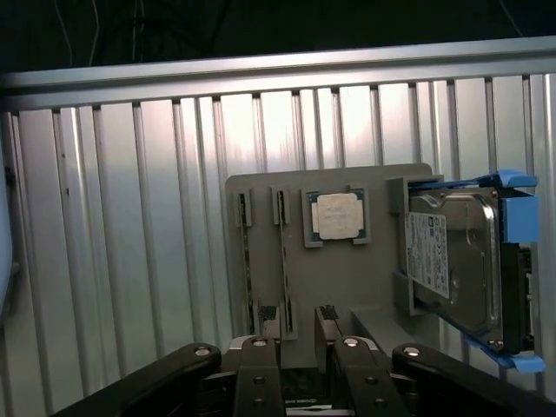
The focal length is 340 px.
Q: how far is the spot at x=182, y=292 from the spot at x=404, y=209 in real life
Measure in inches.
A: That's roughly 9.0 in.
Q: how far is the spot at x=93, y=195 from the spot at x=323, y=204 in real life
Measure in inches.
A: That's roughly 9.0 in.
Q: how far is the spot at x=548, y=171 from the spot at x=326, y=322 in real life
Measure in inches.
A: That's roughly 13.9 in.
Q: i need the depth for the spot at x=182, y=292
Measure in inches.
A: Depth: 13.5 in.
